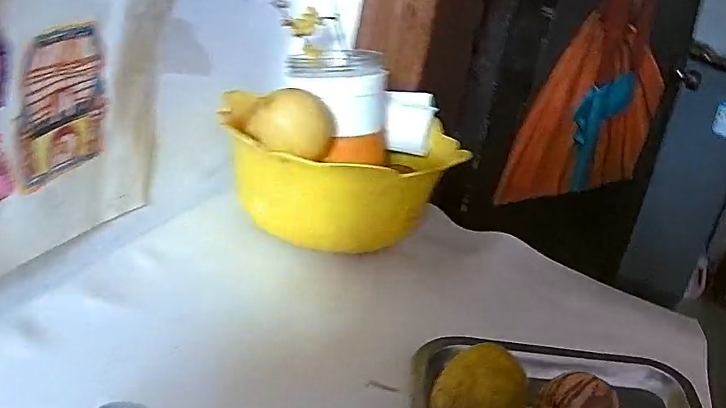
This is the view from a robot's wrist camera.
need width of the yellow fruit near 293,122
In inches, please. 2.5 inches.
what depth is the yellow fruit near 293,122 at
In inches, please. 16.6 inches.
Which object, the yellow bowl or the striped fruit near 572,401, has more distance to the camera? The yellow bowl.
Estimate how far from the lens the yellow-green fruit near 481,389 is. In inches, please. 12.8 inches.
